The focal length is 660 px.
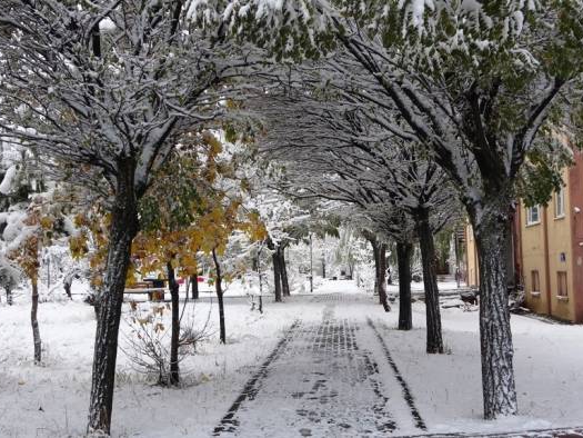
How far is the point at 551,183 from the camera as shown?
30.2 feet

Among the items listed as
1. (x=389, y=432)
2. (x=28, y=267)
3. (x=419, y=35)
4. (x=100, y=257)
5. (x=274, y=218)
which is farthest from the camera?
(x=274, y=218)

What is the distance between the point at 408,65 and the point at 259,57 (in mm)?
1534

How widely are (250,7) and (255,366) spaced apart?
26.5 ft

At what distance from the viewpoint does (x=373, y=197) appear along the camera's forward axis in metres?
15.0

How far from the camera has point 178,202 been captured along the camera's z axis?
7.75 metres

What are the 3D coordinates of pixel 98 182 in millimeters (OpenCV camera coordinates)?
(-2495, -466, 8439)

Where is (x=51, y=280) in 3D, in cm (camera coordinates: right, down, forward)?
(-1414, 363, 3841)

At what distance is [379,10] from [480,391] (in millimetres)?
5884

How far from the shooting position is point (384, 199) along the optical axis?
1518 cm

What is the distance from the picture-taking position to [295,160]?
12.1 m

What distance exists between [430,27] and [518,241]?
72.2 feet

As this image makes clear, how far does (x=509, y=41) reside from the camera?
4.91 meters

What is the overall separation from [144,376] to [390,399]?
4192 mm

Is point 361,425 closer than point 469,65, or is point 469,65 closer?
point 469,65

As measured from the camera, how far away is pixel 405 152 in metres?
13.0

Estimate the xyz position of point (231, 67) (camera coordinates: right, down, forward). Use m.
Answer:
(-0.62, -1.58, 6.86)

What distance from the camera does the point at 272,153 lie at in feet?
37.1

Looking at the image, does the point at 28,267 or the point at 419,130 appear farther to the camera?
the point at 28,267

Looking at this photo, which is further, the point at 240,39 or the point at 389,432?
the point at 389,432

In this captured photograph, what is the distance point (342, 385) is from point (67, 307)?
2277 centimetres

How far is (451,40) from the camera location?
200 inches

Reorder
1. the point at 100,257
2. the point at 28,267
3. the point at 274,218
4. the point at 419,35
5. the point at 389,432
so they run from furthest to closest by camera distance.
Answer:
the point at 274,218, the point at 28,267, the point at 100,257, the point at 389,432, the point at 419,35
